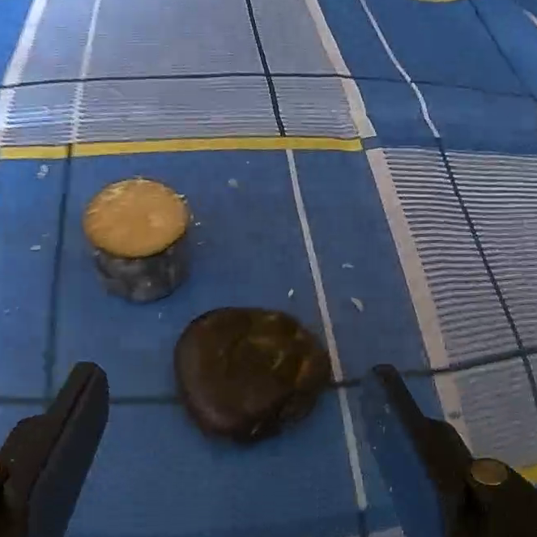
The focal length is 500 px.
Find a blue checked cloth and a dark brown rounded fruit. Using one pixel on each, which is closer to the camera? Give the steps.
Blue checked cloth: at (204, 63), depth ≈ 24.5 cm
Dark brown rounded fruit: at (252, 372), depth ≈ 13.7 cm
Comparison: 13.7 < 24.5
Closer: dark brown rounded fruit
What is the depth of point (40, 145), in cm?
20.7
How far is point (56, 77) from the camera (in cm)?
23.3
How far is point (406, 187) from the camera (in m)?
0.21
